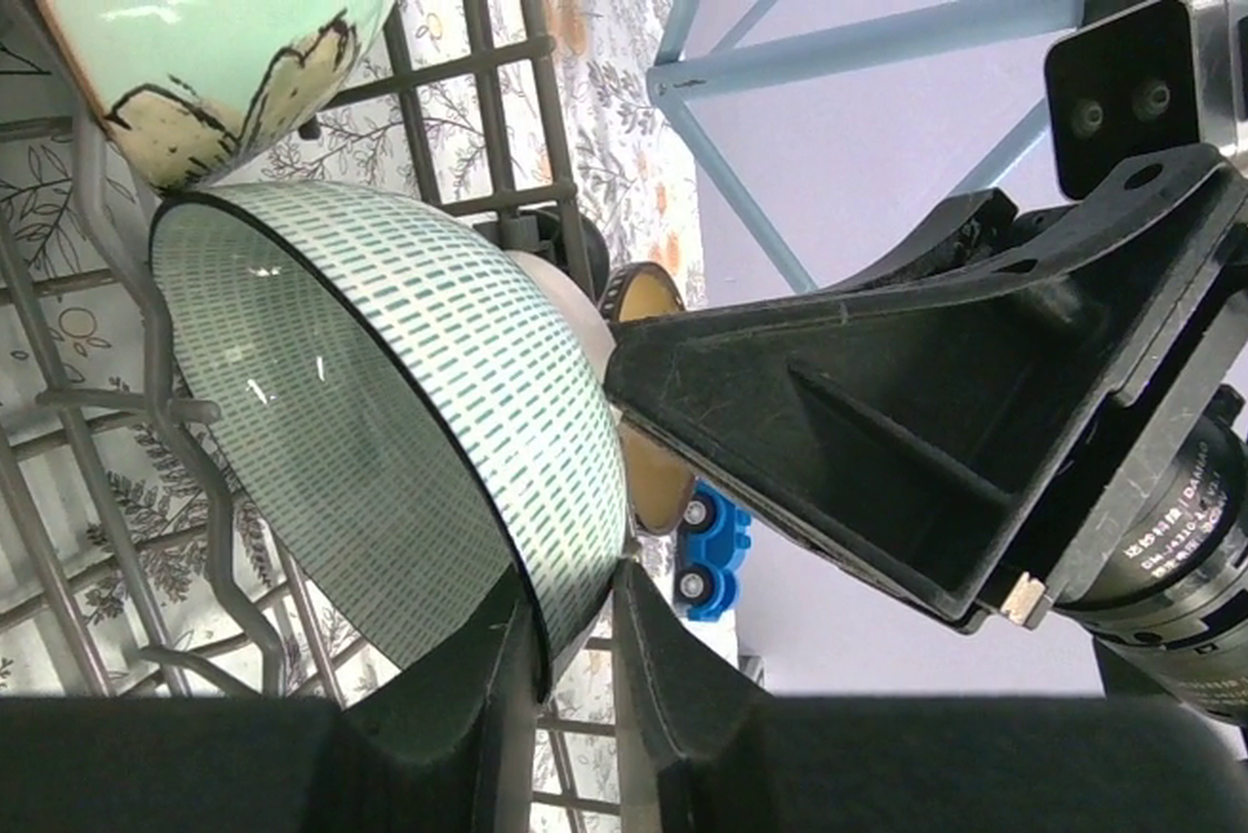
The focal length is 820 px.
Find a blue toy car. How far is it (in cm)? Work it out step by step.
Position in the image: (713, 534)
Endpoints: (677, 546), (742, 561)
Span in the image = sqrt((742 - 677)**2 + (561 - 546)**2) = 67 px
Real span ~ 4.4 cm
Distance from the camera = focal length * real span / span in the image = 820 * 4.4 / 67 = 53.9 cm
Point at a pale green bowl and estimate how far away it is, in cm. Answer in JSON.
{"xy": [208, 75], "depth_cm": 11.3}
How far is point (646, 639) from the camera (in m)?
0.10
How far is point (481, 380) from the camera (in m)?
0.12
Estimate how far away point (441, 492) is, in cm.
17.9
